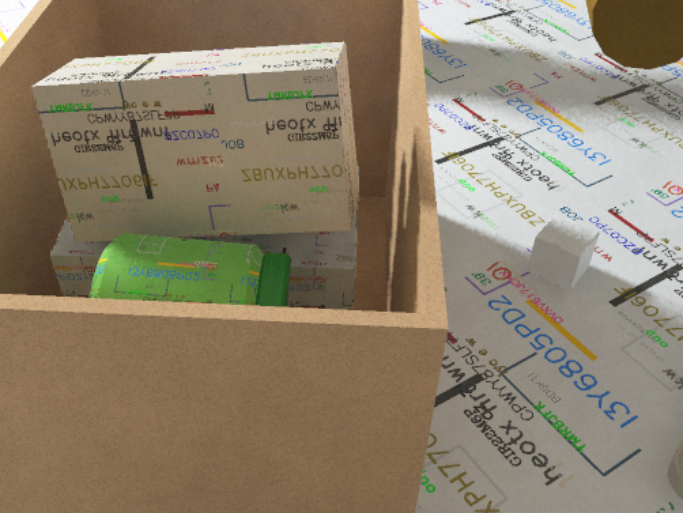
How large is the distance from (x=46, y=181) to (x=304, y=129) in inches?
9.00

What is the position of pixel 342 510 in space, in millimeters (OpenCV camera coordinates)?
(1, 134, 415)

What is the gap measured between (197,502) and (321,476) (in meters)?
0.07

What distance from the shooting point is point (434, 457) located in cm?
53.1

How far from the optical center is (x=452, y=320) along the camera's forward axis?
627mm

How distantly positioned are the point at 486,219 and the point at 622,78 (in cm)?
35.8

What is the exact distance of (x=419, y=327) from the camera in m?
0.32

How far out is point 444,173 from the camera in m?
0.78

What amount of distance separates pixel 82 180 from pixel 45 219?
12.7 cm

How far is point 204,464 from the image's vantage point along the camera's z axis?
0.39 metres

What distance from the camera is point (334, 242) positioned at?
48.6cm

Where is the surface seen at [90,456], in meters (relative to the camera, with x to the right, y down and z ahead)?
(-0.122, 0.097, 0.388)

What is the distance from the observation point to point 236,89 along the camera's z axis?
1.325ft

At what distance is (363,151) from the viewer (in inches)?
27.85
